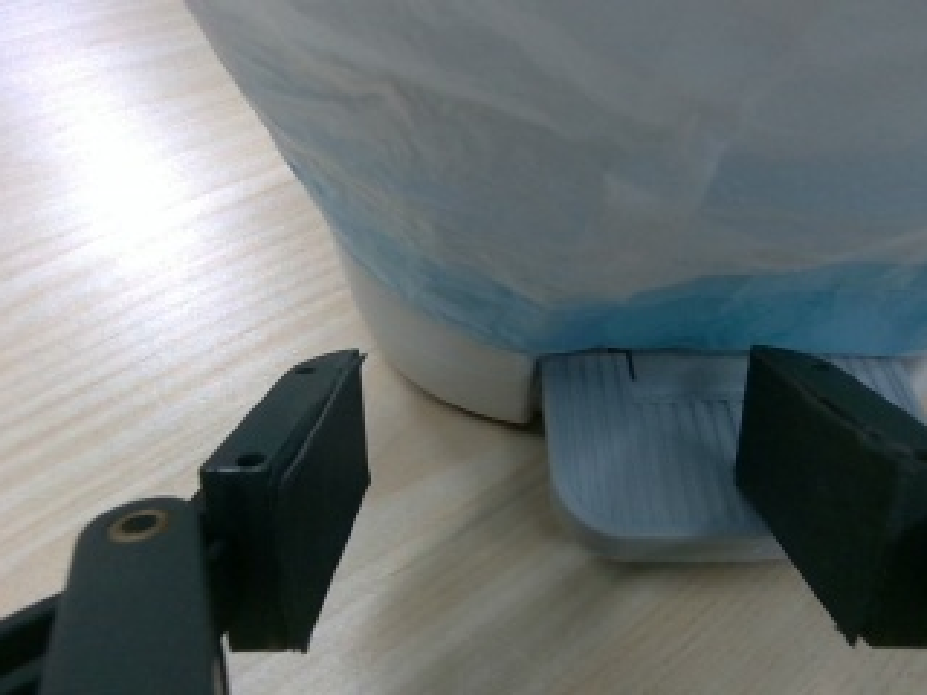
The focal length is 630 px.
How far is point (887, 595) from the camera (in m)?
0.069
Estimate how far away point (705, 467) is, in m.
0.098
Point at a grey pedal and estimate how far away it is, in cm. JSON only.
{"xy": [641, 409], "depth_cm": 10.4}
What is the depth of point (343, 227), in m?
0.106
